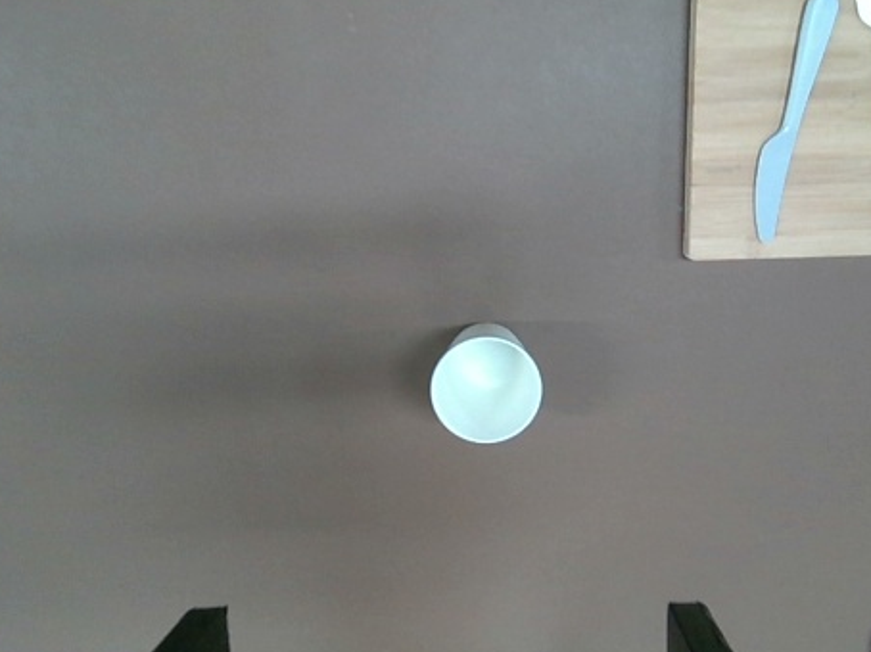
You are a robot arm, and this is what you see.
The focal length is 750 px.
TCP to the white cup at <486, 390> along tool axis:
39 cm.
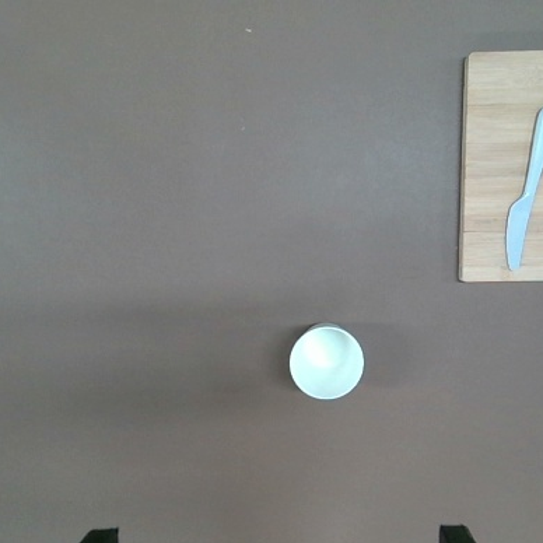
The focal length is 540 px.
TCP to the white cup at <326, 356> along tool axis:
43 cm.
